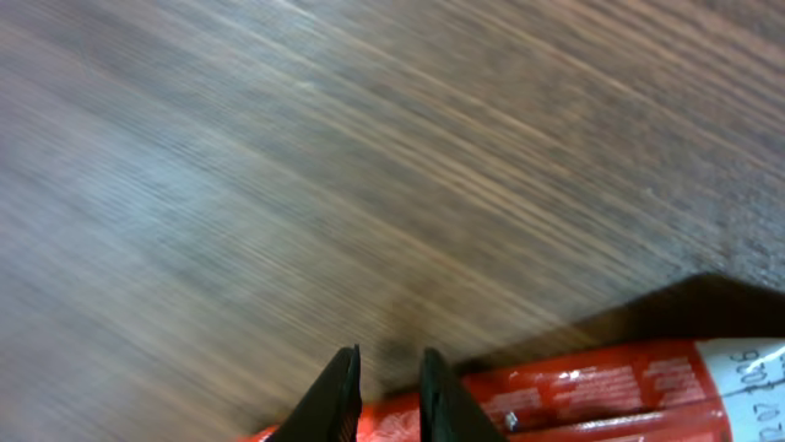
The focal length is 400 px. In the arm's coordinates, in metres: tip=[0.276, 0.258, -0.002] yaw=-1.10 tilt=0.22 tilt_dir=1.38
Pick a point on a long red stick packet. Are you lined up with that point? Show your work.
Long red stick packet: at (685, 391)
Where the gripper would land: (394, 343)
Gap right in the image: about 0.064 m
Gap up in the image: about 0.002 m
Image right, in the arm's axes = (cos(yaw), sin(yaw)) = (cos(-1.10), sin(-1.10)) = (0.454, -0.891)
Image up, in the arm's axes = (-sin(yaw), cos(yaw)) = (0.891, 0.454)
Move = gap right * image right + gap up * image up = 0.064 * (0.454, -0.891) + 0.002 * (0.891, 0.454) = (0.031, -0.056) m
Target = tip + move = (0.276, 0.258) + (0.031, -0.056) = (0.307, 0.202) m
Length of the move = sqrt(0.031^2 + (-0.056)^2) = 0.064 m
Lined up (within 0.02 m)? 0.064 >= 0.02, so no
